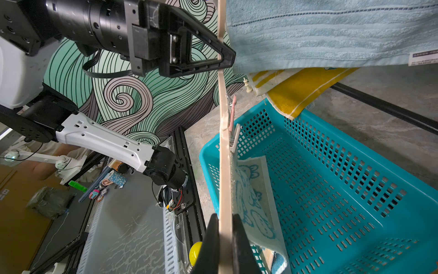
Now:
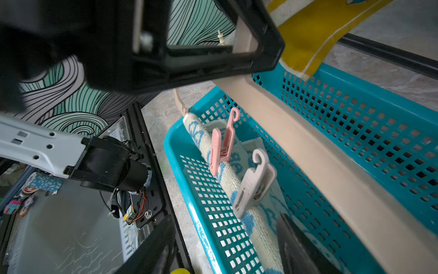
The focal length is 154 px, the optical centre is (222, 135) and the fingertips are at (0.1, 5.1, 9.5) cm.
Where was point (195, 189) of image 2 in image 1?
[217, 189]
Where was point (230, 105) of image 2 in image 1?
[248, 131]
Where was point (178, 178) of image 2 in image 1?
[207, 180]
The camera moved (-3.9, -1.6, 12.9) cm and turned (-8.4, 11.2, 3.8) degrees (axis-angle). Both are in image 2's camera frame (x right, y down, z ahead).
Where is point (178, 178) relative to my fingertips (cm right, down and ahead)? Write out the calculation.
In image 1: (207, 180)
Lens distortion: small, but non-square pixels can throw off triangulation
Estimated depth ≈ 22.1 cm
Right of the camera ≈ -6.4 cm
Down from the camera ≈ 5.8 cm
Offset = (right, down, depth) - fingertips = (-6.4, 5.8, 22.1) - (0.1, 5.1, 9.5) = (-6.5, 0.7, 12.6) cm
Between the fingers? no
